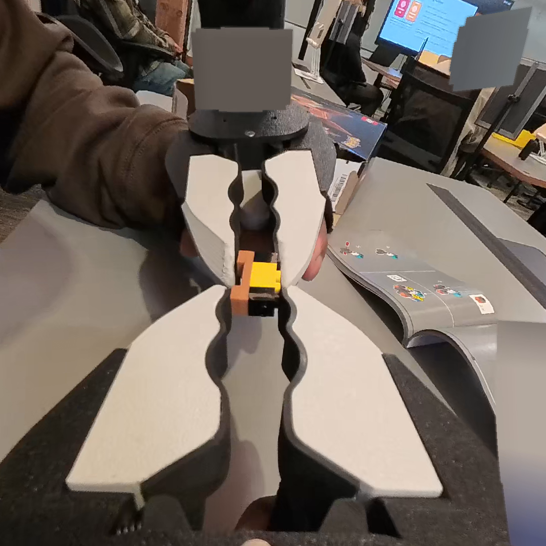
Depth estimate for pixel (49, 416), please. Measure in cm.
7.0 centimeters
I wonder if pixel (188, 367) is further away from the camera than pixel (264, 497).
nope
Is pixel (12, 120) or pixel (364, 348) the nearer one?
pixel (364, 348)
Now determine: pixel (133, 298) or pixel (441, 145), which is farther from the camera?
pixel (441, 145)
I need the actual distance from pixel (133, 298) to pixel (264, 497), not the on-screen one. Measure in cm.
16.1 centimeters
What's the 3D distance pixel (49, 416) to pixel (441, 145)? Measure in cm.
243.8 centimeters
